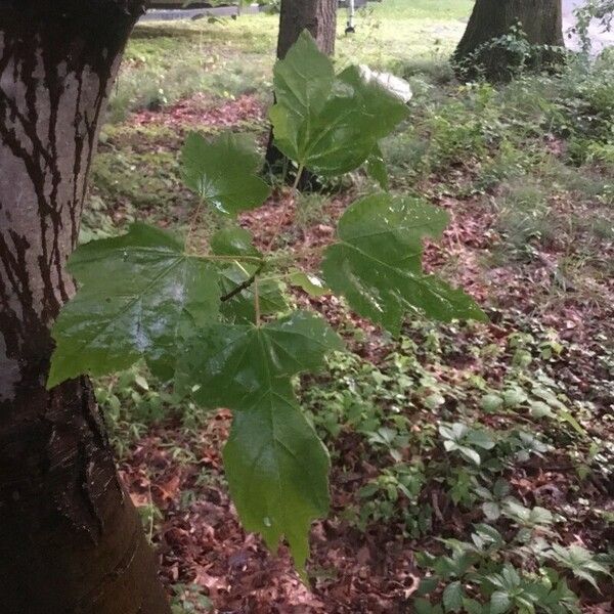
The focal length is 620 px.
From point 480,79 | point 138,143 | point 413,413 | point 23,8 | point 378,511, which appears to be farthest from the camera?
point 480,79

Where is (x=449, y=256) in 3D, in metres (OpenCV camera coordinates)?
(0.97, -0.34, 4.18)

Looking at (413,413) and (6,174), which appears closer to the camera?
(6,174)

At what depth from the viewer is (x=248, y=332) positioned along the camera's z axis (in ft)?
2.36

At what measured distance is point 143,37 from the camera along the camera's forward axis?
9078 millimetres

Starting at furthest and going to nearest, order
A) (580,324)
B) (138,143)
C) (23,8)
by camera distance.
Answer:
1. (138,143)
2. (580,324)
3. (23,8)

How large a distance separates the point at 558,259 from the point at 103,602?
13.1 ft

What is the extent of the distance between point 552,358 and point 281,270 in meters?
1.61

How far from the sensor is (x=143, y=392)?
2.95m

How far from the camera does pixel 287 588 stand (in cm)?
221

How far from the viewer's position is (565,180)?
207 inches

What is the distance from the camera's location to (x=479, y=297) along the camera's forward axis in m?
3.89

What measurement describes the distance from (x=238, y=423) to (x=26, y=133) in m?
0.43

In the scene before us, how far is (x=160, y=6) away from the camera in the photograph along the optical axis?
35.7 ft

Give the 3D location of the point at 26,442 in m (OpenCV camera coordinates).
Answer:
(-0.41, 0.20, 0.90)

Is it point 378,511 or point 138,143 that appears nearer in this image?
point 378,511

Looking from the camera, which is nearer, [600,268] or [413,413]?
[413,413]

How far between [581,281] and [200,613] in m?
3.24

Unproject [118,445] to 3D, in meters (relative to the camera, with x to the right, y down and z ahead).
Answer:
(-0.80, 0.59, 2.62)

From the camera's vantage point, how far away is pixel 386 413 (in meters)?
2.98

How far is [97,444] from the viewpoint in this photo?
1.03m

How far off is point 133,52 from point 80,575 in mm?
7989

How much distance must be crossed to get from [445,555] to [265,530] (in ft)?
6.19
